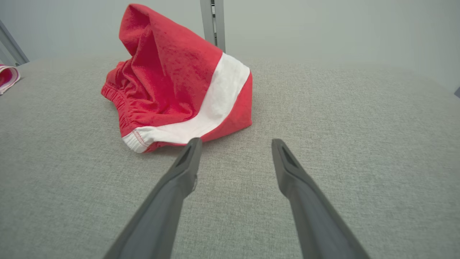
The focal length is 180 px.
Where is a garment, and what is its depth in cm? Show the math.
Location: (178, 89)
Edge pixels: (143, 152), (203, 39)
Size in pixels = √((203 - 143)² + (152 - 39)²) = 128 px
Physical size ≈ 12.8 cm
Depth = focal length × physical size / size in pixels = 180 × 12.8 / 128 = 18.0 cm
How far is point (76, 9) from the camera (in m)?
0.666
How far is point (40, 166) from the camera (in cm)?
18.5
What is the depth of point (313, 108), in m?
0.234
